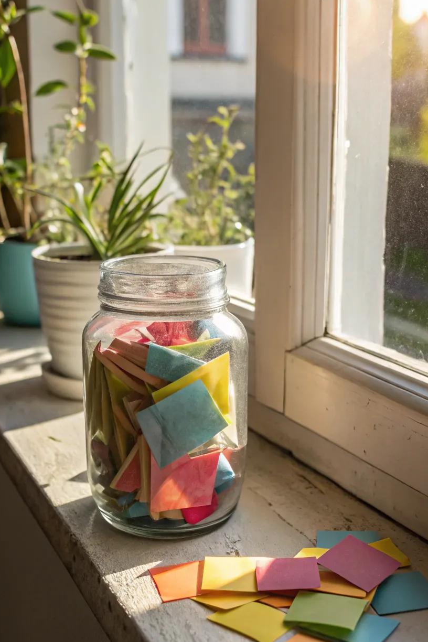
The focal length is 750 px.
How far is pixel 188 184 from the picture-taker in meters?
1.17

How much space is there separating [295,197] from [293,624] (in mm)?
380

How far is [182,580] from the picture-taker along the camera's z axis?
535mm

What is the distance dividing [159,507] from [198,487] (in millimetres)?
33

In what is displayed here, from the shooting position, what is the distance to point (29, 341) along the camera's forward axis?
3.68 feet

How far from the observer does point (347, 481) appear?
0.68 metres

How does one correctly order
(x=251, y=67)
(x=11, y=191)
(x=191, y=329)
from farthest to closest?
(x=11, y=191), (x=251, y=67), (x=191, y=329)

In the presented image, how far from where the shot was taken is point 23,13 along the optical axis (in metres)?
1.12

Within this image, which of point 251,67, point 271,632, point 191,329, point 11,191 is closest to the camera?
point 271,632

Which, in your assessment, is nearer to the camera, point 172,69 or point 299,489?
point 299,489

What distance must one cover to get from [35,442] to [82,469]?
84 mm

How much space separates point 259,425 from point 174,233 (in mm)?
434

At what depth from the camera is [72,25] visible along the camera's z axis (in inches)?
51.0

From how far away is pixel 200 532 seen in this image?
0.60 metres

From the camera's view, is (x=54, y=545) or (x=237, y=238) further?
(x=237, y=238)

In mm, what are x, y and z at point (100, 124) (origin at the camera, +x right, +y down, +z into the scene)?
(-197, -341, 1305)

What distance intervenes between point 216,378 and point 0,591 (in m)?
0.53

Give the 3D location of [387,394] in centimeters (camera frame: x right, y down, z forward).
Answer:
(14, 6, 61)

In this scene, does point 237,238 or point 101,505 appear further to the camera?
point 237,238

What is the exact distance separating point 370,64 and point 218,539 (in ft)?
1.38

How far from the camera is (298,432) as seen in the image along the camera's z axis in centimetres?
74

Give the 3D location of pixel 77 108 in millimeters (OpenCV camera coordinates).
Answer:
(-212, -330, 1168)

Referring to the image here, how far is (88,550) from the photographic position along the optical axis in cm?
57
